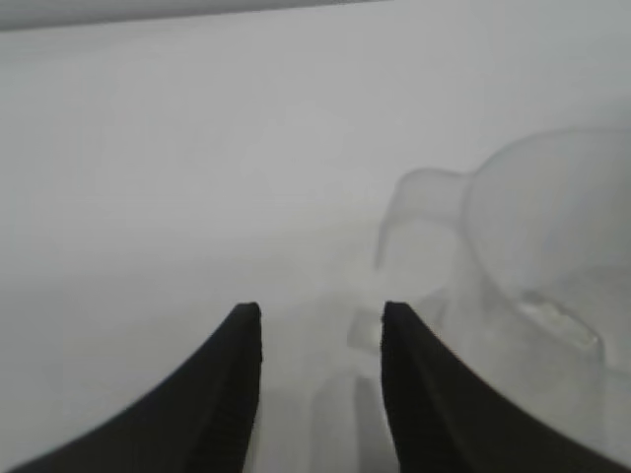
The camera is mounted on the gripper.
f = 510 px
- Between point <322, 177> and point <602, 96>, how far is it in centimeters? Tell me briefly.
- distance from point <602, 96> to point <322, 177> is roughly 16.1 centimeters
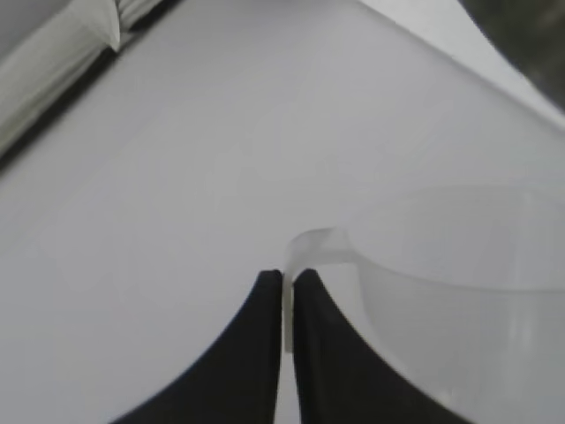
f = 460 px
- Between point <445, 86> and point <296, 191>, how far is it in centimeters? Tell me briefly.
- distance from point <296, 191> to point <445, 86> is roughly 21.7 centimeters
